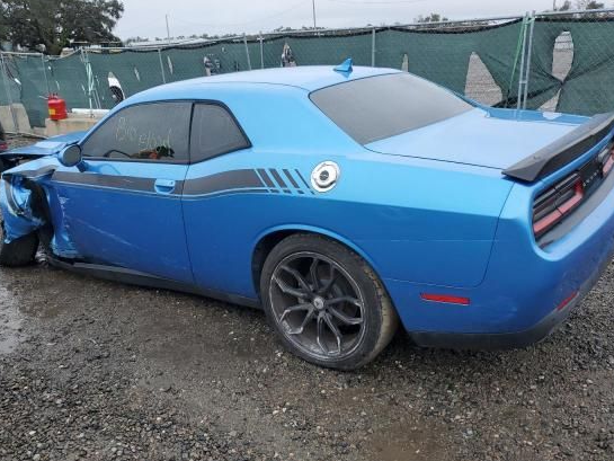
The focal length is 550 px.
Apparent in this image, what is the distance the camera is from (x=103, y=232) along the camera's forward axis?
3832 millimetres

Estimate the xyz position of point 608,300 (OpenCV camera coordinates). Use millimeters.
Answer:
(1921, 444, 3509)

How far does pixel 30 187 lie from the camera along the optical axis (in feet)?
13.9

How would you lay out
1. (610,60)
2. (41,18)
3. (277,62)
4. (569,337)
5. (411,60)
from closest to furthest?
(569,337)
(610,60)
(411,60)
(277,62)
(41,18)

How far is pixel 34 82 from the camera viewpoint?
460 inches

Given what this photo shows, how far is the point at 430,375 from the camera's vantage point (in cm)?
290

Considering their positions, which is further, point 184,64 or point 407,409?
point 184,64

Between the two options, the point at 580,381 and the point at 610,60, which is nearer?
the point at 580,381

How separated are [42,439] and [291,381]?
1.24 m

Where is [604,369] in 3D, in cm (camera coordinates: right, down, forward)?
(153, 71, 284)

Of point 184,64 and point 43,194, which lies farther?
point 184,64

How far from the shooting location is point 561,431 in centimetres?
243

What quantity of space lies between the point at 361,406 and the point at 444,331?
22.5 inches

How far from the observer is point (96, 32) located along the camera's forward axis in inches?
2134

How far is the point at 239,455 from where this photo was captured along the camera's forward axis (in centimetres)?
242

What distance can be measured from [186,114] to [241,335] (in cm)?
141

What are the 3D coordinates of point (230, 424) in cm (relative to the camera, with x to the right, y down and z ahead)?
(-37, 93, 263)

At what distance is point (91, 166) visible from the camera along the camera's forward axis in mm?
3747

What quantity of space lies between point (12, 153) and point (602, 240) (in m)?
4.55

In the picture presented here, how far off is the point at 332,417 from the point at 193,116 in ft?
6.27

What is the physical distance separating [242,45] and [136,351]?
6.47m

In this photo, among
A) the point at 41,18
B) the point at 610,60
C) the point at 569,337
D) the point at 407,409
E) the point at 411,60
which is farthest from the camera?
the point at 41,18

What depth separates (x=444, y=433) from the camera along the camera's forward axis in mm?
2487
